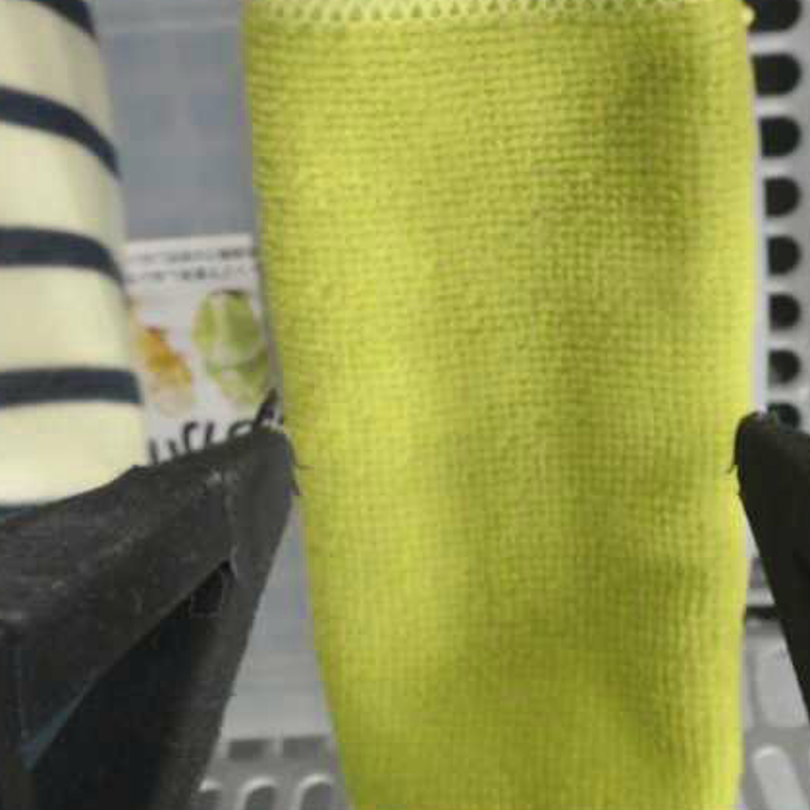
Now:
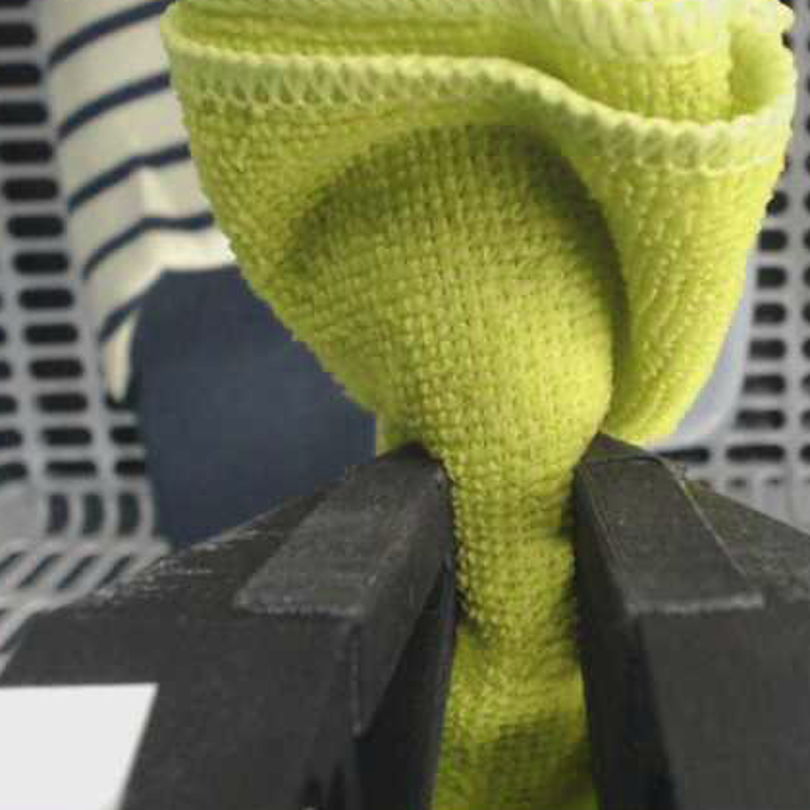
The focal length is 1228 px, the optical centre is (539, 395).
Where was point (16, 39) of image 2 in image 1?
out of view
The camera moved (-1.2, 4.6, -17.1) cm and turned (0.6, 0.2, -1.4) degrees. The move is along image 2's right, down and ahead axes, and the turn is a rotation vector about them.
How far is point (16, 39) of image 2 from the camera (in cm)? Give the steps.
In image 1: out of view, so can't triangulate
Depth by eye ≈ 31.7 cm
